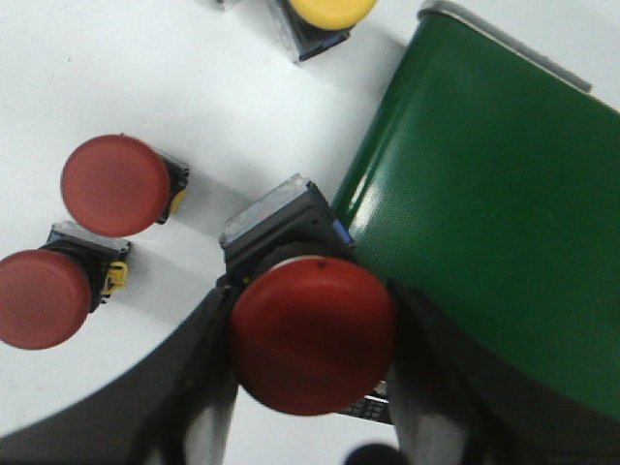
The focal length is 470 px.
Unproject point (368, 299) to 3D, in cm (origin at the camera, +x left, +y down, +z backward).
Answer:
(-1.3, 2.0, -10.5)

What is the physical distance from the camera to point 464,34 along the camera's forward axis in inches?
7.65

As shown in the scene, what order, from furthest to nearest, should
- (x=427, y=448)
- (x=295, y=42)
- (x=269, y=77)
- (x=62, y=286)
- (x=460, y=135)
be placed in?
(x=269, y=77) > (x=295, y=42) > (x=460, y=135) > (x=62, y=286) > (x=427, y=448)

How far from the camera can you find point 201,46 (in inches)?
9.68

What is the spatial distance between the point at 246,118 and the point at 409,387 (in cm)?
18.3

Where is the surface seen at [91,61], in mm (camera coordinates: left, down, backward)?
(109, -75, -239)

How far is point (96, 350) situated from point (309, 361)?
19.5cm

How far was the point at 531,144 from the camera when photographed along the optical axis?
20.7 centimetres

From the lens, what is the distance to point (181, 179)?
21.6 cm

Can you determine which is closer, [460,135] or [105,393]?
[105,393]

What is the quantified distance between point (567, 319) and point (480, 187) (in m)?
0.08

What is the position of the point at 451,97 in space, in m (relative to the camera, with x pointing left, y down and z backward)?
(-0.059, -0.047, -0.198)

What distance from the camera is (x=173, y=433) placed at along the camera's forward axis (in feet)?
0.23

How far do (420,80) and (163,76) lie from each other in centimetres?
13.1

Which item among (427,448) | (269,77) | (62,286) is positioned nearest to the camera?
(427,448)

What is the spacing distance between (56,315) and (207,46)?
147mm

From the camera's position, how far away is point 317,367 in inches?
4.15

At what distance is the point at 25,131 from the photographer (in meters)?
0.24

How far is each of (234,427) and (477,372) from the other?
9.13 inches

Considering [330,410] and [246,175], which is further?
[246,175]

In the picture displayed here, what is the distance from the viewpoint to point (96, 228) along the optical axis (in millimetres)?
177

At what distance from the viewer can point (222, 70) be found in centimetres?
24.9
